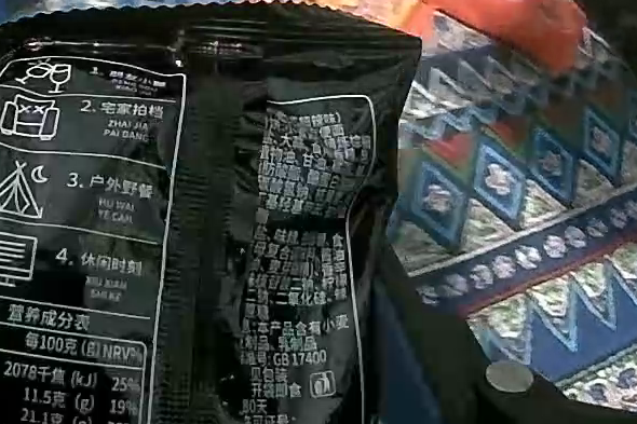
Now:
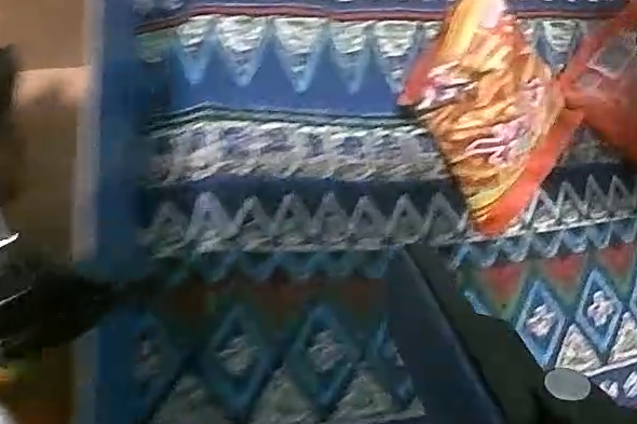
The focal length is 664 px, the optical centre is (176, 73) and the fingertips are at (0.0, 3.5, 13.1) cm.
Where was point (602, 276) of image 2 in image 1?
[496, 149]
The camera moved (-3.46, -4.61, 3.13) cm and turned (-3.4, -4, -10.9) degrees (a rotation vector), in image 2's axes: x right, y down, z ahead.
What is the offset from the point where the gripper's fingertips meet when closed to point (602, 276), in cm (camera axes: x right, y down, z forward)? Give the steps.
Same point in image 1: (496, 149)
Lens distortion: too large to triangulate
Depth ≈ 26.0 cm
Right of the camera ≈ 20.5 cm
Down from the camera ≈ 9.8 cm
Offset = (right, down, depth) − fingertips = (20.5, 9.8, 26.0) − (0.0, 3.5, 13.1) = (20.5, 6.3, 12.9) cm
Between the fingers? no
